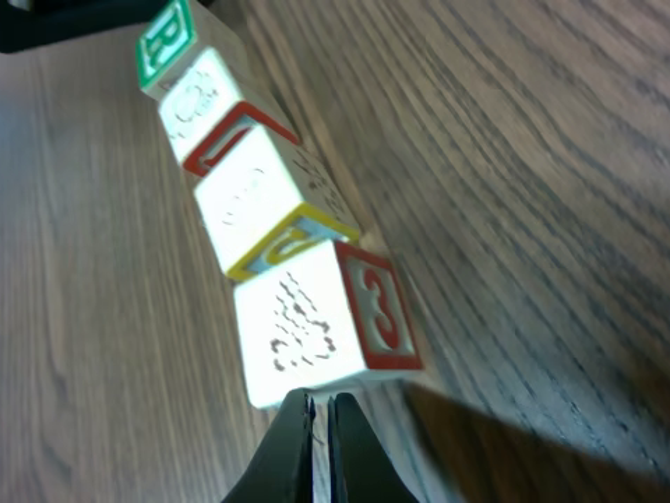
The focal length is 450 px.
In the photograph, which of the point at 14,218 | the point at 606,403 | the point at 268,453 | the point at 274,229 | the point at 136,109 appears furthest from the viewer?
the point at 14,218

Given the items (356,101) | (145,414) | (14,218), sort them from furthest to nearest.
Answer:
(14,218)
(145,414)
(356,101)

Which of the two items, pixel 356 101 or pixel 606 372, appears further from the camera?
pixel 356 101

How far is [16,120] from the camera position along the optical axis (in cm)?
32.3

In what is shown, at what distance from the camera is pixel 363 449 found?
7.0cm

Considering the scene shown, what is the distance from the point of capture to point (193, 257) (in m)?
0.172

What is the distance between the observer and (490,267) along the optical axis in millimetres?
109

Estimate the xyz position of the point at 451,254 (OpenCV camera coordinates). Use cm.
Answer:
(3.0, 0.1, 11.5)

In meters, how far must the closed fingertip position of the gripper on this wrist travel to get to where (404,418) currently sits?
0.025

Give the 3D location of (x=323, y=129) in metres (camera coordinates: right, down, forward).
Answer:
(-0.004, -0.041, 0.150)

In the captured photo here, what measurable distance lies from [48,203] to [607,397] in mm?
281

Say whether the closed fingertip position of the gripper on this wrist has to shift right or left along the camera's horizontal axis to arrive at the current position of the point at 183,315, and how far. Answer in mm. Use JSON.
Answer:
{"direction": "left", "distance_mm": 55}

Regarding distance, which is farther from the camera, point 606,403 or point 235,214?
point 235,214

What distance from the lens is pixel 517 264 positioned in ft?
0.347

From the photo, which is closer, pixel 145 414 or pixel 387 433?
pixel 387 433

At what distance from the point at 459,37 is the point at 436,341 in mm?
86

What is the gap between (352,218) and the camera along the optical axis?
0.131 m

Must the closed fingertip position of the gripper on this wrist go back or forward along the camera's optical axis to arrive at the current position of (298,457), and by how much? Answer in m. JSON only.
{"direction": "back", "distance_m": 0.027}

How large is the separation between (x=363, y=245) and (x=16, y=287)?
0.228 meters

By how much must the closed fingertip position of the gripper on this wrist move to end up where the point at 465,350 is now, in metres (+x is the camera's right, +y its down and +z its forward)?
(0.032, -0.011, 0.012)

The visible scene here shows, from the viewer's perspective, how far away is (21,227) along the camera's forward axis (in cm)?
27.1

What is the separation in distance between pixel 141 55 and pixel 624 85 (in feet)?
0.520

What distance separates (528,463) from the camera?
9.5cm

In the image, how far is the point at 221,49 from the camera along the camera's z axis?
157 mm

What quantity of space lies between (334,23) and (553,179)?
98 mm

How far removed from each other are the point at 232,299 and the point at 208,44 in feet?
0.293

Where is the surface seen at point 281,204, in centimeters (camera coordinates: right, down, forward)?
(-1.3, -1.1, 11.0)
